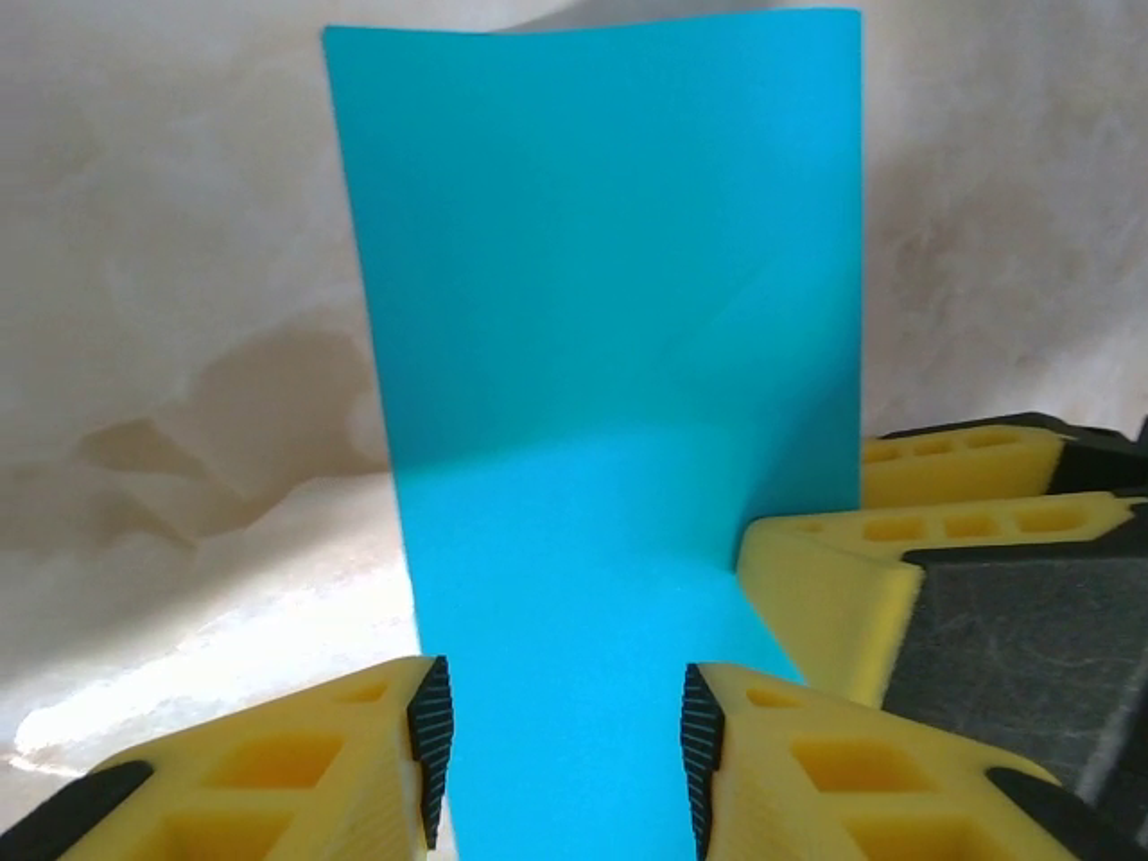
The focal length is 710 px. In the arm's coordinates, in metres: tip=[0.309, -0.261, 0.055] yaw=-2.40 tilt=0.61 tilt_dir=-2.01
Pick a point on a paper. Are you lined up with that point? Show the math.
Paper: pixel (594, 359)
Going straight down, the gripper lands at: (446, 583)
Offset right in the picture: about 0.028 m
Offset up in the picture: about 0.039 m
Picture right, in the arm's axes = (cos(yaw), sin(yaw)) = (cos(-2.40), sin(-2.40)) = (-0.737, -0.675)
Picture up, in the arm's axes = (-sin(yaw), cos(yaw)) = (0.675, -0.737)
Move = offset right * picture right + offset up * picture up = 0.028 * (-0.737, -0.675) + 0.039 * (0.675, -0.737) = (0.006, -0.048) m
Goal = tip + move = (0.309, -0.261) + (0.006, -0.048) = (0.315, -0.309) m
Distance to move = sqrt(0.006^2 + (-0.048)^2) = 0.048 m
Lined up (within 0.02 m)? 0.048 >= 0.02, so no
